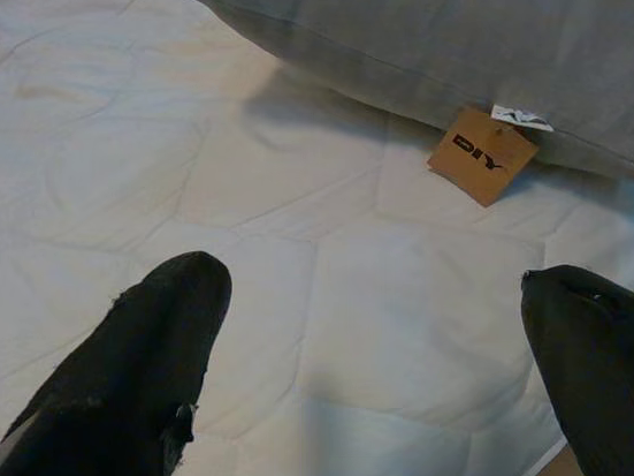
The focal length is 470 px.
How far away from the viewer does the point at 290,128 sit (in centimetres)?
29.9

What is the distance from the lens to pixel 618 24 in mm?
175

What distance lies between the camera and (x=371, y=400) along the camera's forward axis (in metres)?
0.215

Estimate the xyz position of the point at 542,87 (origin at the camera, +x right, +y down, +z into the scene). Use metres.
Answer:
(0.097, -0.065, 0.196)

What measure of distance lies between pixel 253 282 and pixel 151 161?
0.120m

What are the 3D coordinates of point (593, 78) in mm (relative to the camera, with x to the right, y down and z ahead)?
(113, -65, 186)

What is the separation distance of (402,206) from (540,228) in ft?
0.245

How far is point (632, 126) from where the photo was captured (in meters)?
0.198

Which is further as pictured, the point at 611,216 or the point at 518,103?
the point at 611,216

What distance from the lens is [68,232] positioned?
0.292m

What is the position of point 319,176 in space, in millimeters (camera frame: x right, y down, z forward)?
(1, -36, 278)

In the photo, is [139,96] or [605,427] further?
[139,96]

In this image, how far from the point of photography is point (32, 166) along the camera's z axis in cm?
32.9

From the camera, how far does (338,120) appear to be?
295 millimetres

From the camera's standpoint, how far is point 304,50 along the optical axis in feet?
0.771

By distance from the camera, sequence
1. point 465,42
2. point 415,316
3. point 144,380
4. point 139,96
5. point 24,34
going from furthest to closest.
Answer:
1. point 24,34
2. point 139,96
3. point 415,316
4. point 465,42
5. point 144,380

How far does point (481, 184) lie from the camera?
0.821 ft

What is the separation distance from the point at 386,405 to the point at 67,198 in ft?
0.782

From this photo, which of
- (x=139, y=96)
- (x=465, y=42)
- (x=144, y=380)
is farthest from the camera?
(x=139, y=96)

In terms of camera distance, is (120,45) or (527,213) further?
(120,45)

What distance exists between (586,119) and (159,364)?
0.208 m

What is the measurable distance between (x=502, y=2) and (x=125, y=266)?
0.232 metres

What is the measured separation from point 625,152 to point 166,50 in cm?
32.5
